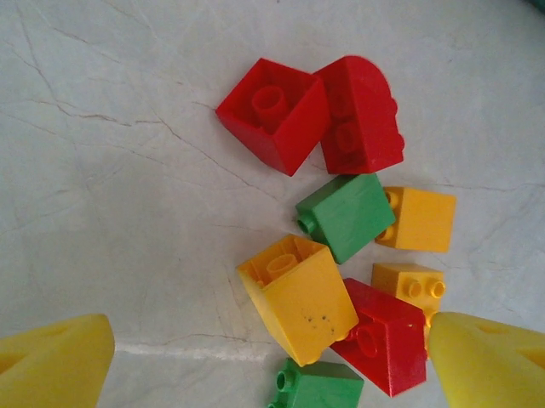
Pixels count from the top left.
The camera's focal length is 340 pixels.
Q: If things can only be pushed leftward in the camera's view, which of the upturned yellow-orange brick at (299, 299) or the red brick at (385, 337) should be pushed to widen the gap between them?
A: The upturned yellow-orange brick
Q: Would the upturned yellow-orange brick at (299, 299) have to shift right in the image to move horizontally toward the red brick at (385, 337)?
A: Yes
